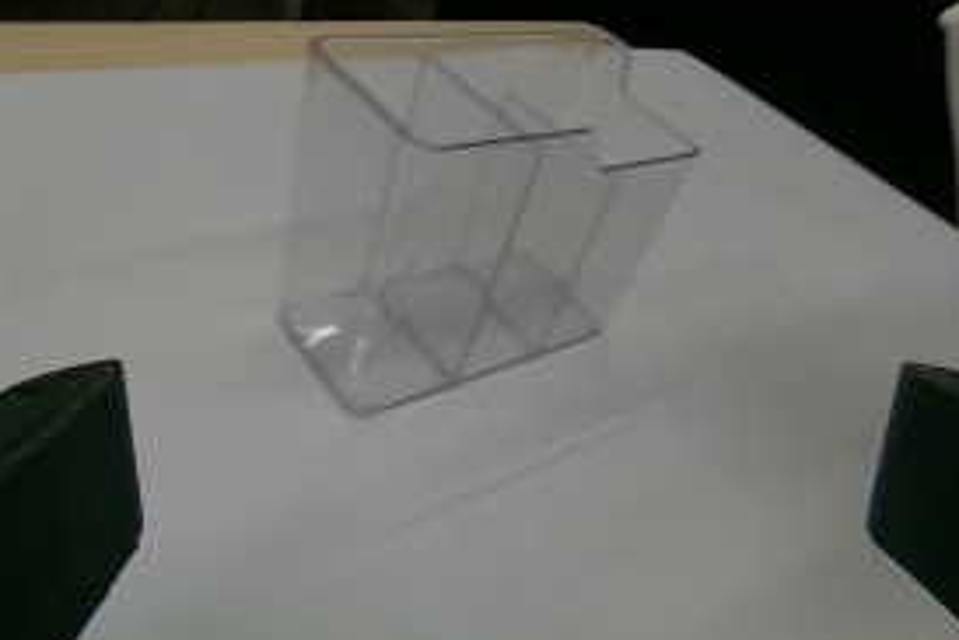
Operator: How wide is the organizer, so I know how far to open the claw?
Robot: 12.9 cm
